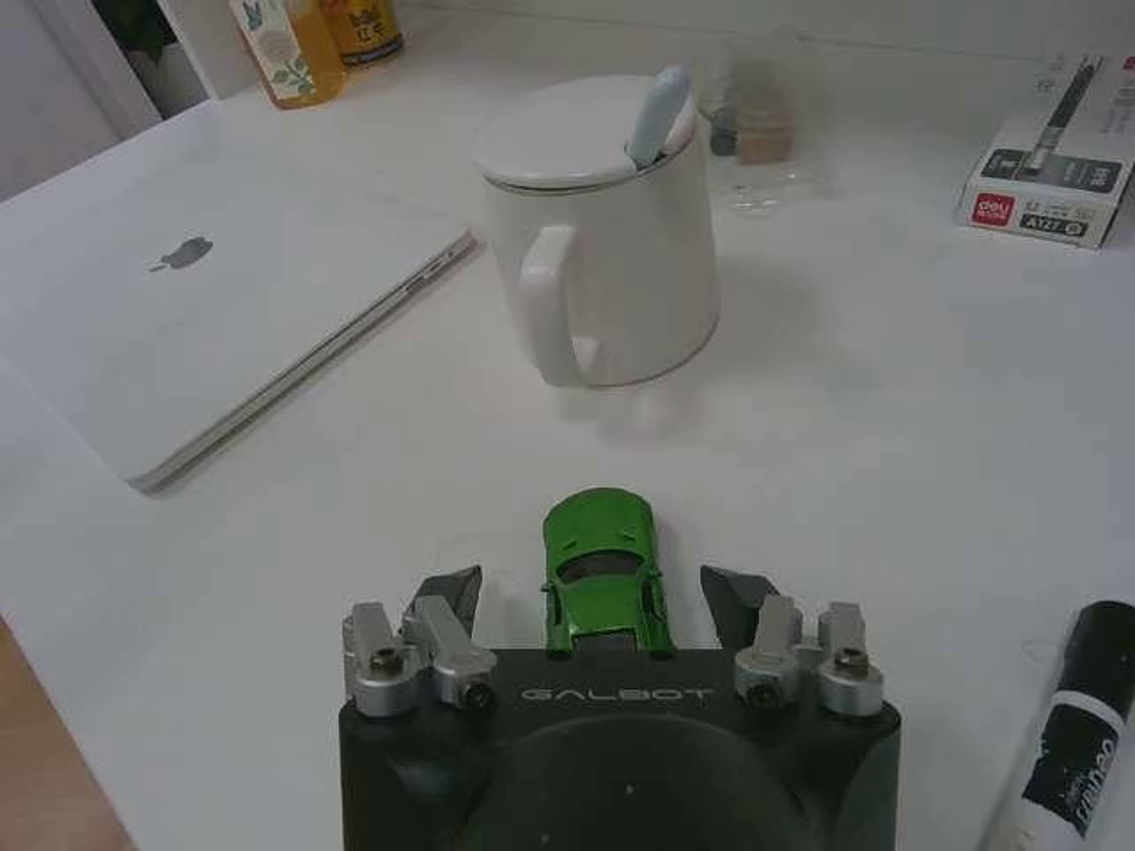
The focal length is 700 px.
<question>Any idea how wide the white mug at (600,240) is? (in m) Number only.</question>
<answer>0.083</answer>
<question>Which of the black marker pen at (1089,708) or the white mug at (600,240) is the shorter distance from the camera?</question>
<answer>black marker pen</answer>
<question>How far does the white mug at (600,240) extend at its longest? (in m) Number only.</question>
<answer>0.119</answer>
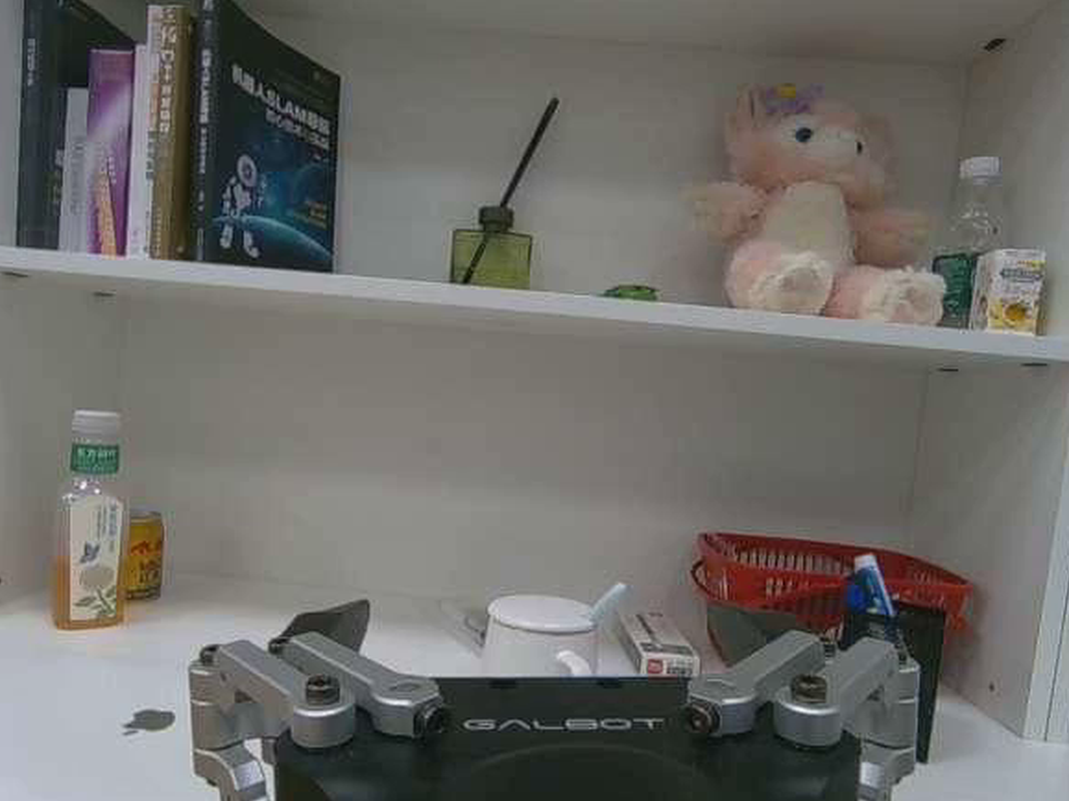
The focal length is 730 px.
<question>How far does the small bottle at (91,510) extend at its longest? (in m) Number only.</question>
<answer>0.198</answer>
